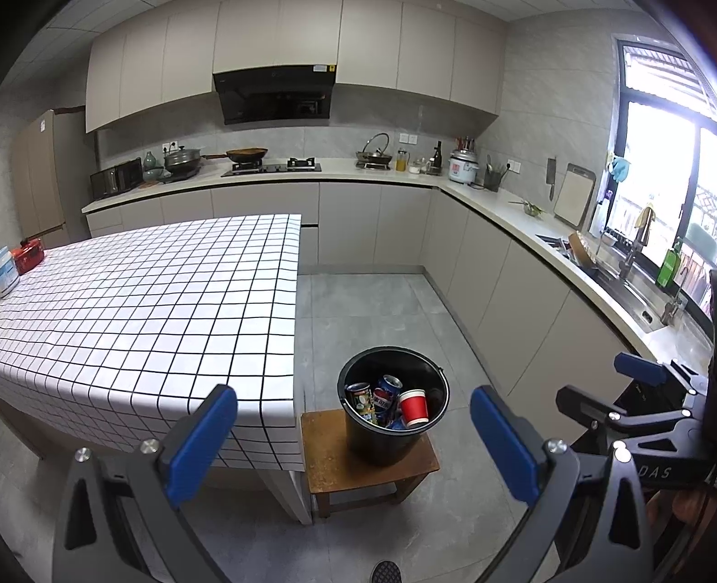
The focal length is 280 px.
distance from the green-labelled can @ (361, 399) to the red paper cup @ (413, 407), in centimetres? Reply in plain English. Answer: Straight-line distance, the green-labelled can @ (361, 399) to the red paper cup @ (413, 407): 12.8 centimeters.
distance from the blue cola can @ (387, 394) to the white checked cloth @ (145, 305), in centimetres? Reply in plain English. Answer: Straight-line distance, the blue cola can @ (387, 394) to the white checked cloth @ (145, 305): 55.2 centimeters.
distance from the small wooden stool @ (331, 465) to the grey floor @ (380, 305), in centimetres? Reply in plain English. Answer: Straight-line distance, the small wooden stool @ (331, 465) to the grey floor @ (380, 305): 136.6 centimeters.
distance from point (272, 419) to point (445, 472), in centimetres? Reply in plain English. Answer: Straight-line distance, point (272, 419) to point (445, 472): 104.1 centimeters.
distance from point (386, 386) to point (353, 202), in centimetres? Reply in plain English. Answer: Straight-line distance, point (386, 386) to point (353, 202): 151.9 centimeters.
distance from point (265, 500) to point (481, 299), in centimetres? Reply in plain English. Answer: Straight-line distance, point (265, 500) to point (481, 299): 145.6 centimeters.
